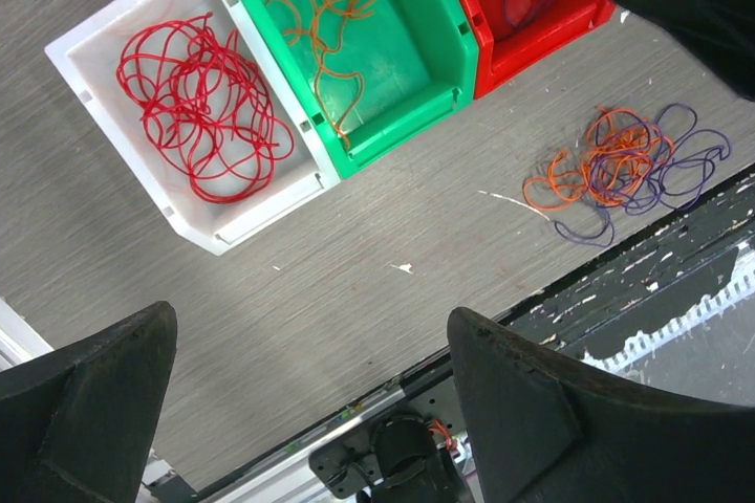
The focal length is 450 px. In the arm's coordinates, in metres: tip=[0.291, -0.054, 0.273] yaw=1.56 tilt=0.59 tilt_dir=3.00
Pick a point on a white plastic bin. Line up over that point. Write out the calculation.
White plastic bin: pixel (214, 225)
Spot straight below the gripper: (291, 196)
Offset right in the picture ≈ -0.063 m
Offset up in the picture ≈ -0.024 m
Picture right, in the arm's axes = (cos(yaw), sin(yaw)) = (cos(1.56), sin(1.56)) = (0.011, 1.000)
Picture up, in the arm's axes = (-sin(yaw), cos(yaw)) = (-1.000, 0.011)
Move = offset right × picture right + offset up × picture up = -0.063 × (0.011, 1.000) + (-0.024) × (-1.000, 0.011) = (0.023, -0.063) m
New position = tip + move = (0.291, -0.054) + (0.023, -0.063) = (0.314, -0.117) m
Distance to move = √(0.023² + (-0.063)²) = 0.067 m
Lined up before the move (within 0.02 m)? 0.067 ≥ 0.02, so no
